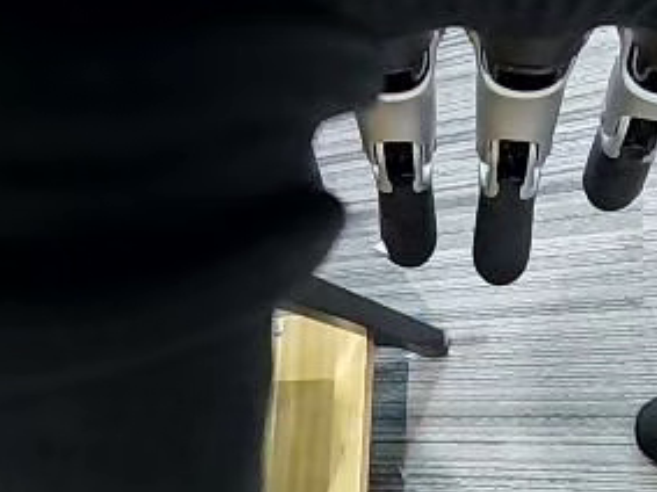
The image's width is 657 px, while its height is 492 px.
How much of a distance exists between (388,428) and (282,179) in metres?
0.614

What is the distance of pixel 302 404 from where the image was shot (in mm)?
564

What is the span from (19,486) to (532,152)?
0.362 ft

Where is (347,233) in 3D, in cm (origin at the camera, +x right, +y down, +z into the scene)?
(2.0, -1.3, 72.8)

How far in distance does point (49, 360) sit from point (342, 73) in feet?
0.095

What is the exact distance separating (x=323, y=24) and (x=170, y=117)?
1.3cm

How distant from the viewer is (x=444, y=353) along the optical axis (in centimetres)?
62.6

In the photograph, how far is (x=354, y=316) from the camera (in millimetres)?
527

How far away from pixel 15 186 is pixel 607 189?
0.139m

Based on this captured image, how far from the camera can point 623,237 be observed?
21.88 inches

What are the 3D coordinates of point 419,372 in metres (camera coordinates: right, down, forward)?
(0.083, 0.117, 0.638)

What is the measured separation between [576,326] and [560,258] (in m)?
0.062

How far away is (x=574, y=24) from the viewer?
7.3 cm

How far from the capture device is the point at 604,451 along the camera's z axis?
52.2cm

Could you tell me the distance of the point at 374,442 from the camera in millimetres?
647

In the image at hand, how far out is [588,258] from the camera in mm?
569

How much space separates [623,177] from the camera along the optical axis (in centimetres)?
14.9

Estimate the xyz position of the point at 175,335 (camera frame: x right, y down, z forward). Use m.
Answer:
(-0.011, 0.007, 0.053)
